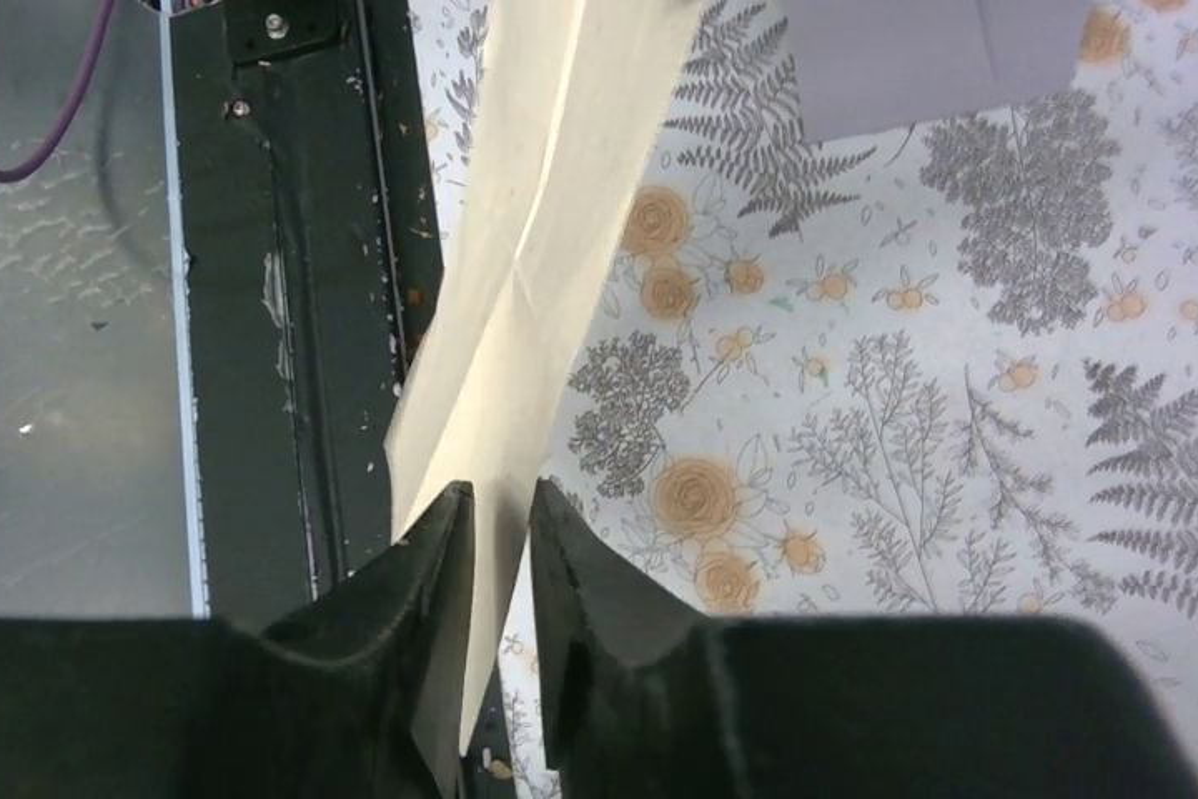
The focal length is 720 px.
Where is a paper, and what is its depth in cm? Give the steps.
Pixel: (905, 62)
Edges: (796, 70), (1072, 70)
Size in the image = 1072 - 796 = 276 px
Physical size: about 13.3 cm
Distance from the camera = focal length * physical size / size in the image = 720 * 13.3 / 276 = 34.7 cm
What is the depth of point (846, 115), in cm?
37.1
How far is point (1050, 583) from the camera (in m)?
0.320
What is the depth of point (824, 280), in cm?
36.0
